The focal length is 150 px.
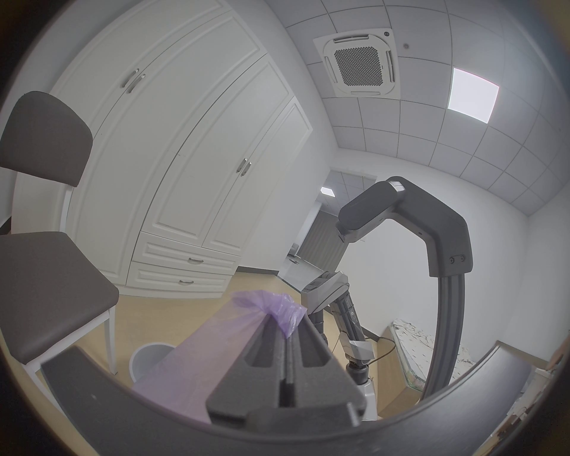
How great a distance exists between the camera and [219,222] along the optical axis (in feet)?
3.261

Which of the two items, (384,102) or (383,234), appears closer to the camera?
(384,102)

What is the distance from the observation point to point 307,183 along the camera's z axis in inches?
100.01

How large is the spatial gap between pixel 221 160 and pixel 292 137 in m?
0.651

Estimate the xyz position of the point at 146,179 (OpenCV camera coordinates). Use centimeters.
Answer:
(-66.0, -23.8, 56.3)

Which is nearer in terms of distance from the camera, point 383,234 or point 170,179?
point 170,179

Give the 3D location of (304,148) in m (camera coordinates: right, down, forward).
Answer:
(0.303, -1.211, 2.142)

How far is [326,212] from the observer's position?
290.08 inches

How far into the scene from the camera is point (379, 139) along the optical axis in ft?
6.904

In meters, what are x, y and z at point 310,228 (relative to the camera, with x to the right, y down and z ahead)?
(1.279, -0.021, 7.481)

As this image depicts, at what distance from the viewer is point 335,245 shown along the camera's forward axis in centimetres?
655.4

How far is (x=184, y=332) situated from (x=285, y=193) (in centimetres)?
200.2

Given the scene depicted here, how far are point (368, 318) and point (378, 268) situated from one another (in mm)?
749

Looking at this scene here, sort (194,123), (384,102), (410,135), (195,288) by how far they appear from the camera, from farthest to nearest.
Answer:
(410,135), (384,102), (195,288), (194,123)

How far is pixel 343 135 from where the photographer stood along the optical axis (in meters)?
2.526

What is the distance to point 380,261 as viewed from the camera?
79.11 inches

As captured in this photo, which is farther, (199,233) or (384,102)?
(384,102)

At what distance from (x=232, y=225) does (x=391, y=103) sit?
238.6cm

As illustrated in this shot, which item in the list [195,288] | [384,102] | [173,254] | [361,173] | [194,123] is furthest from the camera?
[361,173]

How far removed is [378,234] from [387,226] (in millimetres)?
182

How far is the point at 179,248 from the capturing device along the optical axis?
82.1 cm

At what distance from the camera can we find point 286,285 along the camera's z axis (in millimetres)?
2618

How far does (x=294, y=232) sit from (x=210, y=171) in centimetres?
211.7
